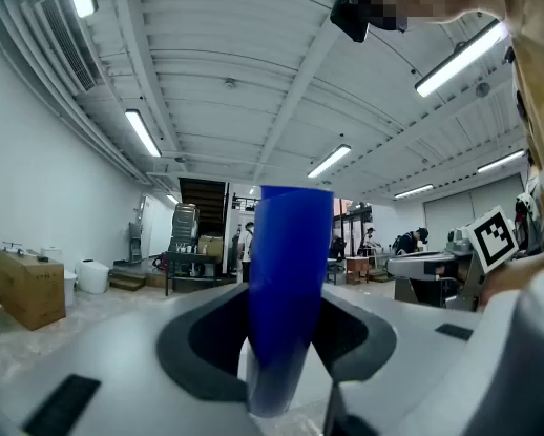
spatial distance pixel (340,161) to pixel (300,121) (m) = 1.5
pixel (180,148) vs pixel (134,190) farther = pixel (134,190)
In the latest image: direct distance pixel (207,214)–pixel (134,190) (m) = 2.3
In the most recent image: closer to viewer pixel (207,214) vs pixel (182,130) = pixel (182,130)
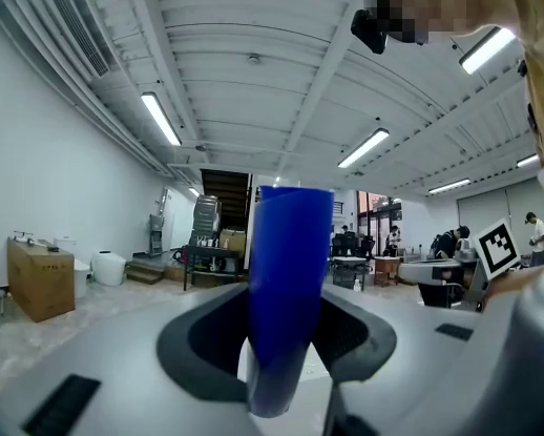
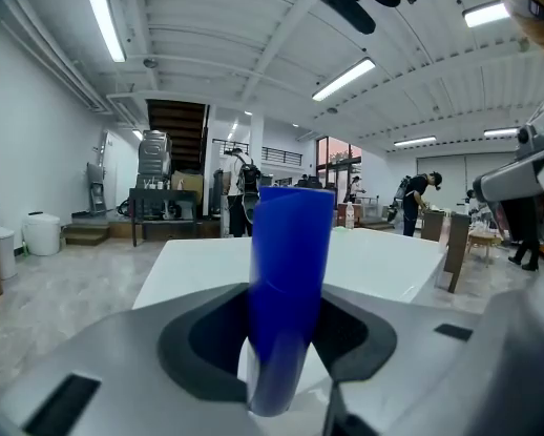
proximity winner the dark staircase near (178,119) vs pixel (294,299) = pixel (294,299)
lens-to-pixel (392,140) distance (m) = 3.8
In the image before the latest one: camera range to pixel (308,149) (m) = 2.9
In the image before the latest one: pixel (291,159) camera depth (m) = 3.4
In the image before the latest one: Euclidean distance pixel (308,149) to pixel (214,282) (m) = 3.3
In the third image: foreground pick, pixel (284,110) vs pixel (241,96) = pixel (241,96)
